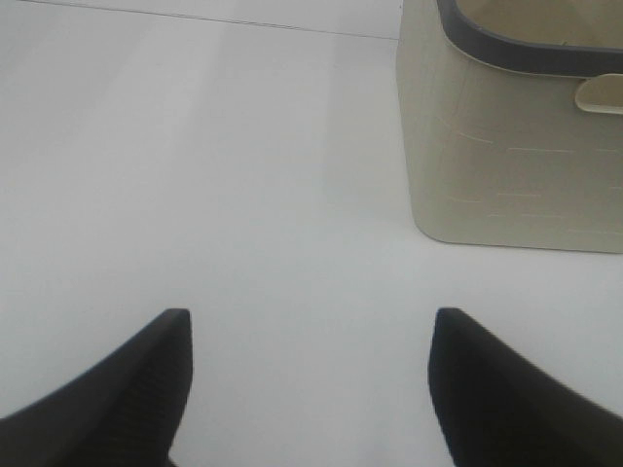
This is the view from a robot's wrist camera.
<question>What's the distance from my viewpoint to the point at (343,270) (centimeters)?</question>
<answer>42.2</answer>
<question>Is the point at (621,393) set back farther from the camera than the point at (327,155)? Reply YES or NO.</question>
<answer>NO.</answer>
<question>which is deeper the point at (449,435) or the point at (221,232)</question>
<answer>point at (221,232)</answer>
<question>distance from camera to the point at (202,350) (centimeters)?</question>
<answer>37.0</answer>
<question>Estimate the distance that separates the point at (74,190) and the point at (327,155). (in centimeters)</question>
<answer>25.2</answer>
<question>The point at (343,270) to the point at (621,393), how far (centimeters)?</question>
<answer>22.5</answer>
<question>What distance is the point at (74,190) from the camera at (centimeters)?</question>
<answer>47.0</answer>
